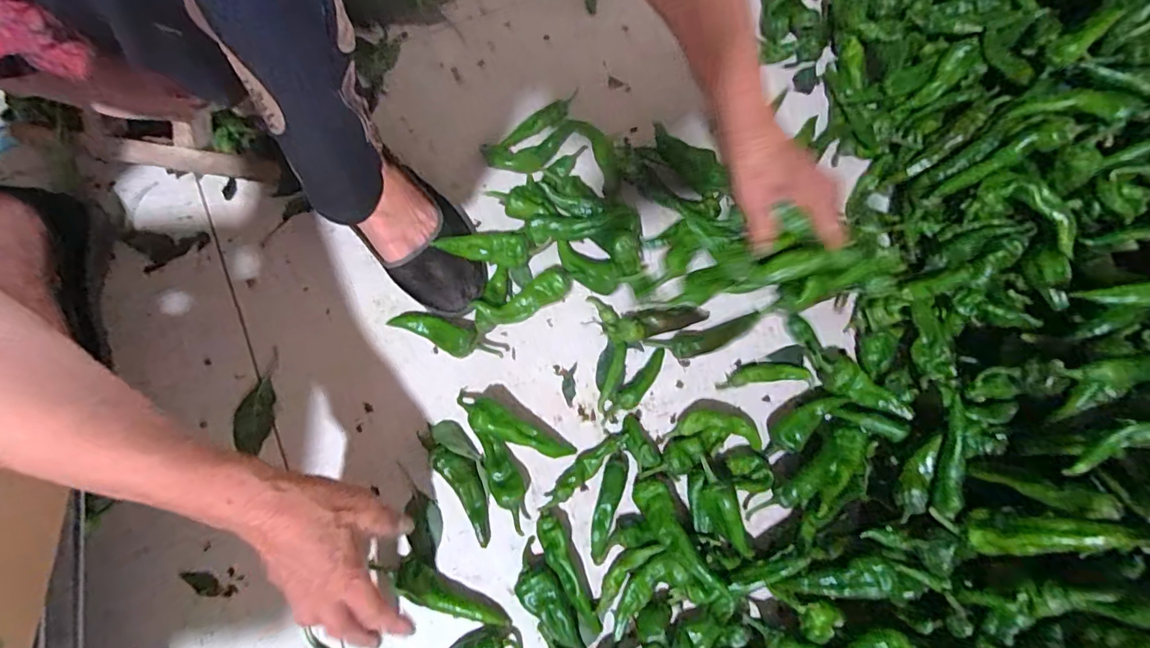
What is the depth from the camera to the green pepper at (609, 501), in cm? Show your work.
Edge pixels: (621, 451), (594, 563)
Actual size across the view ≈ 9.9 cm
Apparent size = √((621 - 594)² + (563 - 451)²) = 115 px
Focal length ≈ 520 px
Distance = focal length × actual size / apparent size = 520 × 9.9 / 115 = 44.8 cm
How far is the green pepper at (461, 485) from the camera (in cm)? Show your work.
Edge pixels: (423, 432), (490, 539)
Actual size across the view ≈ 11.0 cm
Apparent size = √((490 - 423)² + (539 - 432)²) = 126 px
Distance = focal length × actual size / apparent size = 520 × 11.0 / 126 = 45.4 cm
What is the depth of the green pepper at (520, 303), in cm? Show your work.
Edge pixels: (478, 322), (569, 277)
Actual size across the view ≈ 9.8 cm
Apparent size = √((569 - 478)² + (322 - 277)²) = 102 px
Distance = focal length × actual size / apparent size = 520 × 9.8 / 102 = 50.0 cm
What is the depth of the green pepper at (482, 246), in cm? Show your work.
Edge pixels: (435, 246), (529, 244)
Actual size across the view ≈ 8.9 cm
Apparent size = √((529 - 435)² + (246 - 244)²) = 94 px
Distance = focal length × actual size / apparent size = 520 × 8.9 / 94 = 49.2 cm
